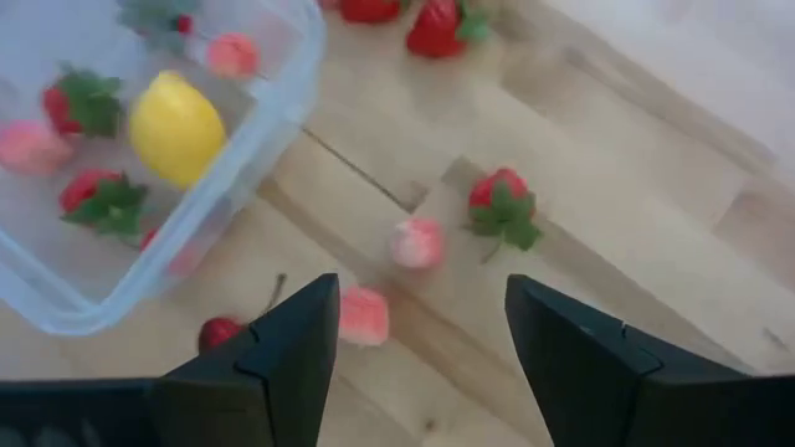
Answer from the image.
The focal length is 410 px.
[request] How much up or down, in end-effector terms, separates the jaws' aim from the yellow lemon seen at (x=178, y=134)?
[reply] 2.8 centimetres up in the tool frame.
[request] Distance from the end of the fingers to the strawberry seen at (x=449, y=25), please.
[reply] That's about 15.5 centimetres.
[request] The yellow lemon seen at (x=178, y=134) is on the left or the right of the end effector?
[reply] Pretty sure it's left.
[request] How far ahead, along the approach direction, is the yellow lemon seen at (x=178, y=134) from the gripper fingers?
[reply] 10.2 centimetres more.
